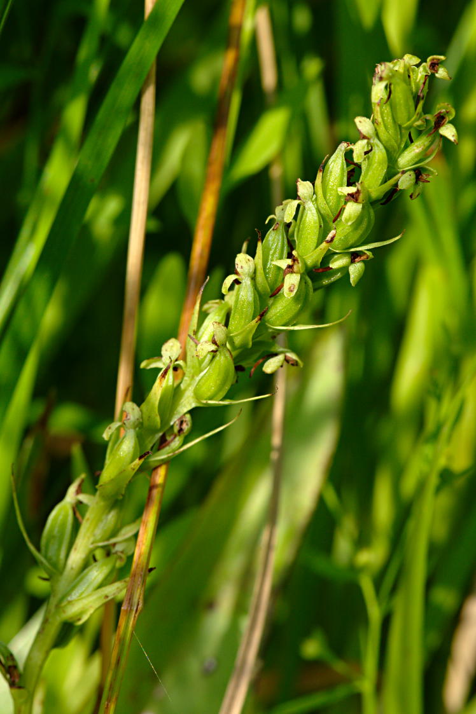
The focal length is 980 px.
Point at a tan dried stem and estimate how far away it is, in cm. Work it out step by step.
Location: (137, 234)
Endpoints: (117, 417), (154, 0)
Size in pixels = sqrt((154 - 117)^2 + (417 - 0)^2) = 419 px
Actual size: about 6.3 cm
Distance from the camera = focal length * actual size / size in pixels = 980 * 6.3 / 419 = 14.7 cm
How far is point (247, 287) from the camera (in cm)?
11.7
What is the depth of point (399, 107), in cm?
11.4
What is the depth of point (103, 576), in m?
0.123
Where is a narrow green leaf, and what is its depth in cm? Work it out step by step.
Location: (261, 144)
Endpoints: (232, 183), (288, 106)
Size in pixels = sqrt((288 - 232)^2 + (183 - 106)^2) = 95 px
Actual size: about 1.8 cm
Distance from the camera = focal length * actual size / size in pixels = 980 * 1.8 / 95 = 18.6 cm
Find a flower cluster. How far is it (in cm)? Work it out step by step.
Location: (247, 320)
Endpoints: (50, 616), (440, 59)
Size in pixels = sqrt((440 - 50)^2 + (616 - 59)^2) = 680 px
Actual size: about 8.3 cm
Distance from the camera = focal length * actual size / size in pixels = 980 * 8.3 / 680 = 12.0 cm
